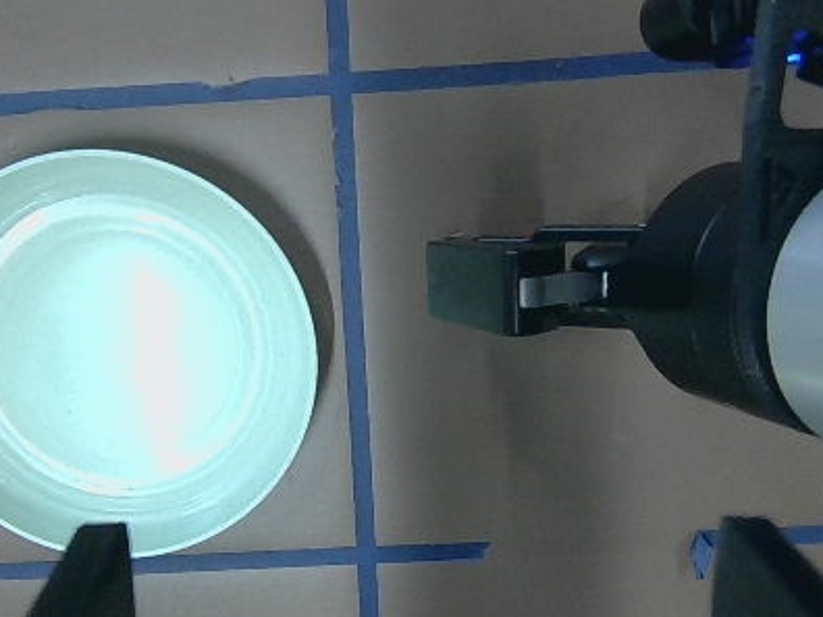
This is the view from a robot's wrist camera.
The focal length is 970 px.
1. does the tool need to go right to center on the plate at pixel (107, 335)
Answer in JSON.
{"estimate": false}
2. how far forward along the approach axis is the plate at pixel (107, 335) relative to the finger tips
In cm, please. Answer in JSON.
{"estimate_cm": 30.4}
